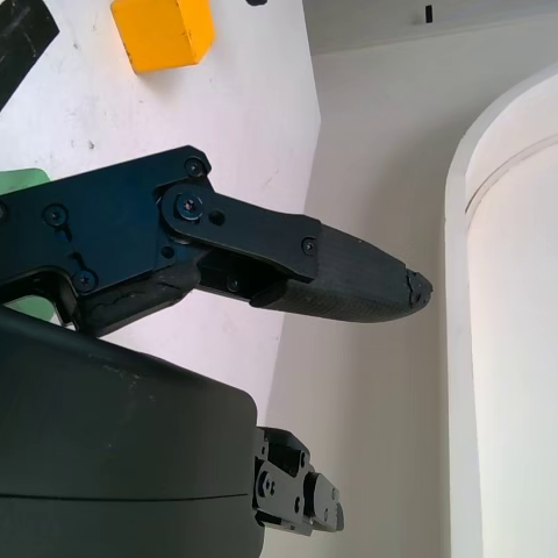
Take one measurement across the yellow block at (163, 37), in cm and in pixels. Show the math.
True size ≈ 6.7 cm
Edges: (121, 37), (215, 37)
Size in pixels = 215 - 121 = 94 px
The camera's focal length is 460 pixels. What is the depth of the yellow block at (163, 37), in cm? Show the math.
Depth = focal length · true size / size in pixels = 460 · 6.7 / 94 = 32.8 cm
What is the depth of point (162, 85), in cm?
37.2
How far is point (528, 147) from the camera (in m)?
1.275
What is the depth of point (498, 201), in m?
1.211
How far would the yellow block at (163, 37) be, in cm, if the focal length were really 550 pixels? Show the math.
Depth = focal length · true size / size in pixels = 550 · 6.7 / 94 = 39.2 cm
